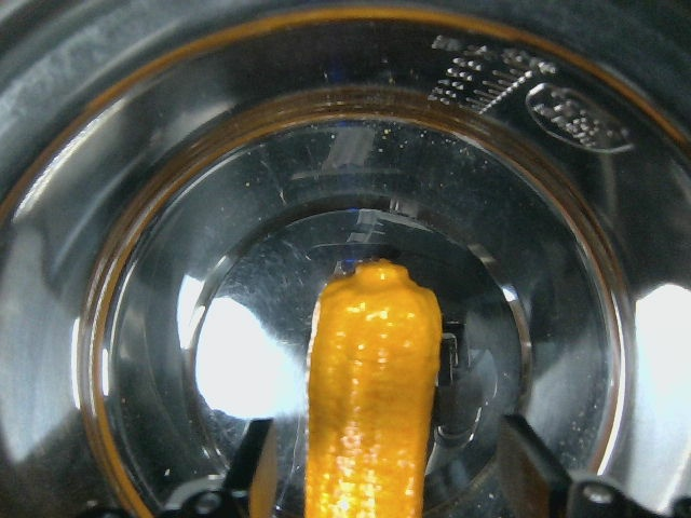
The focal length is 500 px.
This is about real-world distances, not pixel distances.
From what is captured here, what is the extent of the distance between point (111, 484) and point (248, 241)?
4.07 inches

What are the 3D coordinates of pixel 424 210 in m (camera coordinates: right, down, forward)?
(0.030, -0.018, 0.206)

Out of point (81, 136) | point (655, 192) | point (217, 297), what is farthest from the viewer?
point (217, 297)

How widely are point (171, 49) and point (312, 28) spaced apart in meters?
0.04

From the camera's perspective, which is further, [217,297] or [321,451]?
[217,297]

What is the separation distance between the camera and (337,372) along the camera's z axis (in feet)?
0.56

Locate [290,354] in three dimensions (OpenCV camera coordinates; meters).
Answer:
(-0.025, 0.041, 0.204)

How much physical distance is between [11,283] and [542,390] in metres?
0.20

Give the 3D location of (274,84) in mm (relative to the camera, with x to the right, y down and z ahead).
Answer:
(-27, -60, 175)

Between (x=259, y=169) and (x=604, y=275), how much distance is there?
5.59 inches

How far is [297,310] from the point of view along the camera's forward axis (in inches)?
8.03

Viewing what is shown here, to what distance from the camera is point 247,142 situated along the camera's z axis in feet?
0.63

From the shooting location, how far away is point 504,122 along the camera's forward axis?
0.18m

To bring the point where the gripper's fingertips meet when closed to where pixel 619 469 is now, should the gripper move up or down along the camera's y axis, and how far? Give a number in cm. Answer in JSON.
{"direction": "down", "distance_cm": 2.2}

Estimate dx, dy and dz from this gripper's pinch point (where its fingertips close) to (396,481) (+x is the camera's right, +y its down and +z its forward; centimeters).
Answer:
(0.4, 1.8, 1.1)

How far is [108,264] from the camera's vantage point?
0.18 meters

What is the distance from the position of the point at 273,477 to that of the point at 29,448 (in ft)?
0.27

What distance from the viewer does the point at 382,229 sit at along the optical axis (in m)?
0.21

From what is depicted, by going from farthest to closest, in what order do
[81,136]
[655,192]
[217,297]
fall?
[217,297]
[655,192]
[81,136]

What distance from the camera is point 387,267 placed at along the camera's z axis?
182 millimetres

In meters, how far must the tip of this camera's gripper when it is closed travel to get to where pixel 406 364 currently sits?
0.03

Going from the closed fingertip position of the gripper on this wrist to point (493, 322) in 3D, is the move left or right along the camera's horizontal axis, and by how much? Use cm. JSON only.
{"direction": "right", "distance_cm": 4.9}

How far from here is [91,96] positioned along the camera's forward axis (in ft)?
0.49

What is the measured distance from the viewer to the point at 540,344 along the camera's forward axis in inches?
8.26

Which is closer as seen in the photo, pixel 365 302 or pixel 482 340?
pixel 365 302

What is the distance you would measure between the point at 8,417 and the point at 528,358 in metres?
0.19

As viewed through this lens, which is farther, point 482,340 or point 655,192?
point 482,340
